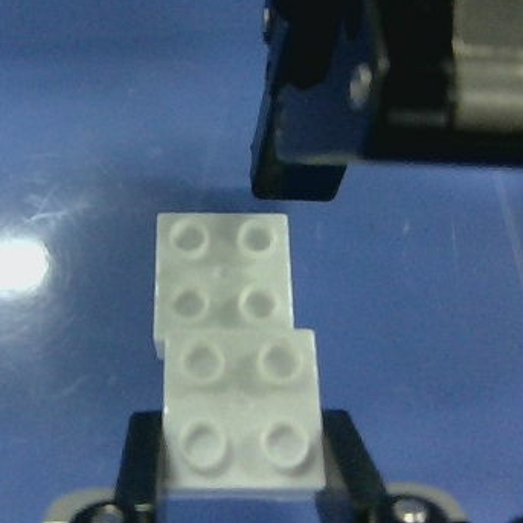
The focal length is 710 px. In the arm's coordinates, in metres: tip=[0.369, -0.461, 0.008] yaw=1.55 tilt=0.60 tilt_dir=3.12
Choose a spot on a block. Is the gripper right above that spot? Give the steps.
Block: at (221, 263)
Going straight down, the gripper lands at: (238, 456)
Offset right in the image ~ -0.002 m
Offset up in the image ~ 0.041 m
Image right, in the arm's axes = (cos(yaw), sin(yaw)) = (cos(1.55), sin(1.55)) = (0.021, 1.000)
Image up, in the arm's axes = (-sin(yaw), cos(yaw)) = (-1.000, 0.021)
Move = offset right * image right + offset up * image up = -0.002 * (0.021, 1.000) + 0.041 * (-1.000, 0.021) = (-0.041, -0.001) m
New position = tip + move = (0.369, -0.461) + (-0.041, -0.001) = (0.328, -0.462) m
Distance to move = sqrt((-0.041)**2 + (-0.001)**2) = 0.041 m
Lined up (within 0.02 m)? 0.041 >= 0.02, so no
